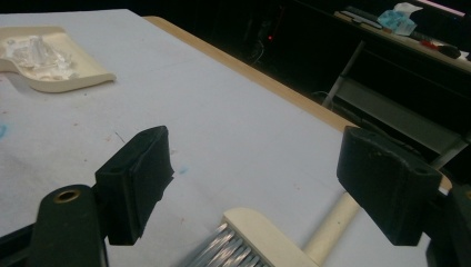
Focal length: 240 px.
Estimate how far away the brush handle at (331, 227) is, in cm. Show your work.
Physical span ≈ 2.1 cm
Edge pixels: (323, 222), (340, 234)
Span in pixels = sqrt((340 - 323)^2 + (234 - 222)^2) = 21 px
Distance = focal length * physical span / span in pixels = 240 * 2.1 / 21 = 24.0 cm
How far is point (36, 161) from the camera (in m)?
0.231
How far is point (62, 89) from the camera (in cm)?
31.2
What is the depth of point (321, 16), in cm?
104.0
